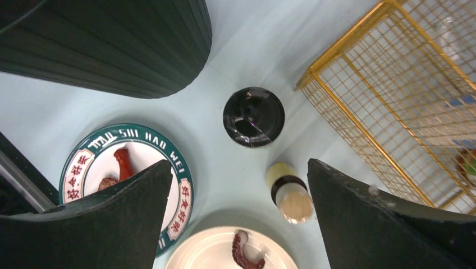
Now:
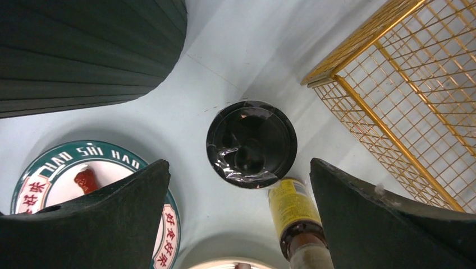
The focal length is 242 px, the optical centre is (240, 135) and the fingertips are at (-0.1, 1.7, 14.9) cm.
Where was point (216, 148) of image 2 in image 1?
[230, 117]
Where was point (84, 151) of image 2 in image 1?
[124, 132]
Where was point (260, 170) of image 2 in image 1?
[258, 133]
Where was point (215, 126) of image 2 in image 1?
[229, 103]
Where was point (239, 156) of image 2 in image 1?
[245, 122]
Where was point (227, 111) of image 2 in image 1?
[238, 93]
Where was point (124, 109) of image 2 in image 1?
[157, 103]
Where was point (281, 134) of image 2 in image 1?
[274, 109]
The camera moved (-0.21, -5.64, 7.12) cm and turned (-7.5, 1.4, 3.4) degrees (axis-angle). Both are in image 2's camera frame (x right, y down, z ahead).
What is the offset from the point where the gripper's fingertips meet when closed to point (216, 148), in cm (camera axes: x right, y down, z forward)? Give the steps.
Match in image 1: (230, 117)
Lens distortion: small
Without the rotation = (230, 117) rotated by (7.5, -1.4, -3.4) degrees = (222, 85)
Parallax in y = 85 - 148 = -63 px
Pixels from centre = 85 - 135 = -50 px
Depth = (focal length * move down - pixels from centre * move ahead) / parallax = (242 * (-5.64) - (-50) * 7.12) / (-63) = (-1364.88 - (-356)) / (-63) = -1008.88 / (-63) = 16.0 cm
Right of the camera = (x - centre x) * depth / focal length = (216 - 240) * 16.0 / 242 = -1.6 cm
Down from the camera = (y - centre y) * depth / focal length = (148 - 135) * 16.0 / 242 = 0.9 cm
From the fingertips = (right, down, depth) - fingertips = (-1.6, 0.9, 16.0) - (-0.1, 1.7, 14.9) = (-1.5, -0.8, 1.1) cm
Between the fingers? maybe
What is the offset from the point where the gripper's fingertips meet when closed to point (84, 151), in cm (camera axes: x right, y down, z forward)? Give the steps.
Match in image 1: (124, 132)
Lens distortion: small
Without the rotation = (124, 132) rotated by (7.5, -1.4, -3.4) degrees = (115, 107)
Parallax in y = 107 - 151 = -44 px
Pixels from centre = 107 - 135 = -28 px
Depth = (focal length * move down - pixels from centre * move ahead) / parallax = (242 * (-5.64) - (-28) * 7.12) / (-44) = (-1364.88 - (-199.36)) / (-44) = -1165.52 / (-44) = 26.5 cm
Right of the camera = (x - centre x) * depth / focal length = (84 - 240) * 26.5 / 242 = -17.1 cm
Down from the camera = (y - centre y) * depth / focal length = (151 - 135) * 26.5 / 242 = 1.8 cm
From the fingertips = (right, down, depth) - fingertips = (-17.1, 1.8, 26.5) - (-0.1, 1.7, 14.9) = (-17.0, 0.1, 11.6) cm
Between the fingers? no
